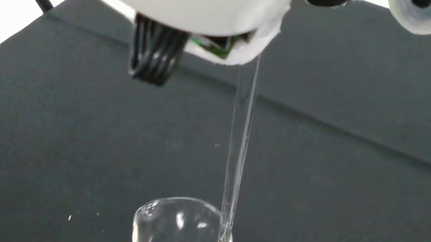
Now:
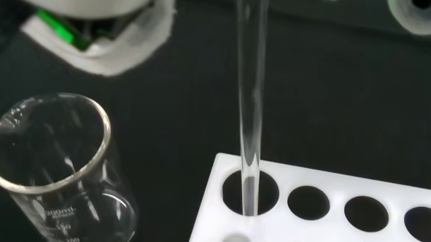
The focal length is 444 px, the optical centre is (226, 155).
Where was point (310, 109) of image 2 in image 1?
[350, 218]
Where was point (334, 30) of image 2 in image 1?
[368, 149]
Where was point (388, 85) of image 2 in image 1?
[412, 207]
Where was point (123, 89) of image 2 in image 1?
[194, 173]
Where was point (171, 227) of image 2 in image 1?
out of view
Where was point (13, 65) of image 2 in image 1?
[97, 134]
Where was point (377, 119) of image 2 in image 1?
[403, 236]
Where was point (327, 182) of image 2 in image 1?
out of view
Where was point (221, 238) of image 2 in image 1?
out of view
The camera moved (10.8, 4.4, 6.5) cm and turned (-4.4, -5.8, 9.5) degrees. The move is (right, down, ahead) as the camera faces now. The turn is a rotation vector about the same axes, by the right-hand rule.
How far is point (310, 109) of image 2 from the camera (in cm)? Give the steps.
In image 1: (350, 218)
Lens distortion: small
Without the rotation = (350, 218) rotated by (4.4, 5.8, -9.5) degrees = (405, 160)
Disparity in x = 405 - 310 = 95 px
Pixels from centre = 405 - 226 = 179 px
Depth = (focal length * move right - pixels from centre * move ahead) / disparity = (444 * 10.8 - 179 * 6.5) / 95 = (4795.2 - 1163.5) / 95 = 3631.7 / 95 = 38.2 cm
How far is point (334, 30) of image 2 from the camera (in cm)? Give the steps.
In image 1: (368, 149)
Lens distortion: small
Without the rotation = (368, 149) rotated by (4.4, 5.8, -9.5) degrees = (414, 86)
Disparity in x = 414 - 334 = 80 px
Pixels from centre = 414 - 226 = 188 px
Depth = (focal length * move right - pixels from centre * move ahead) / disparity = (444 * 10.8 - 188 * 6.5) / 80 = (4795.2 - 1222) / 80 = 3573.2 / 80 = 44.7 cm
